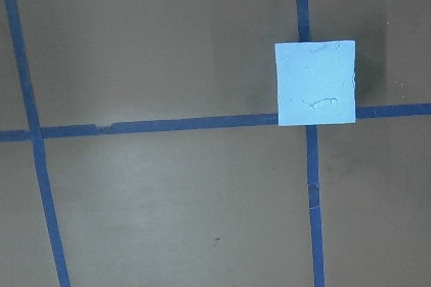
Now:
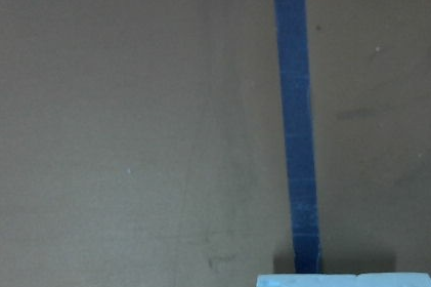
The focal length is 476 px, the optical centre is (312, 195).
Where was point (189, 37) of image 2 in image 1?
out of view
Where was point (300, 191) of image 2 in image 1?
[300, 3]
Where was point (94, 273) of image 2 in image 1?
[205, 44]
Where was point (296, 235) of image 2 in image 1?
[298, 25]
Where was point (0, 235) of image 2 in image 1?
[163, 25]
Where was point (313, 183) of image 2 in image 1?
[306, 0]
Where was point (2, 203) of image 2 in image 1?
[166, 9]
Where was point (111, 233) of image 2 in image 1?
[214, 24]
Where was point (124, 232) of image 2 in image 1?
[220, 23]
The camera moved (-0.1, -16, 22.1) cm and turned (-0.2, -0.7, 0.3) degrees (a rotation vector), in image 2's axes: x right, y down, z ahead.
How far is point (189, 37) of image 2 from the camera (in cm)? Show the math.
In image 1: out of view, so can't triangulate
Estimated depth ~ 16.3 cm
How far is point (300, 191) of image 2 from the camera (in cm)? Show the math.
In image 1: (300, 3)
Lens distortion: small
Without the rotation = (300, 3) rotated by (0.2, 0.7, -0.3) degrees = (305, 1)
Disparity in y = 1 - 191 = -190 px
Pixels from centre = 1 - 195 = -194 px
Depth = (focal length * move down - pixels from centre * move ahead) / disparity = (476 * (-16) - (-194) * 22.1) / (-190) = (-7616 - (-4287.4)) / (-190) = -3328.6 / (-190) = 17.5 cm
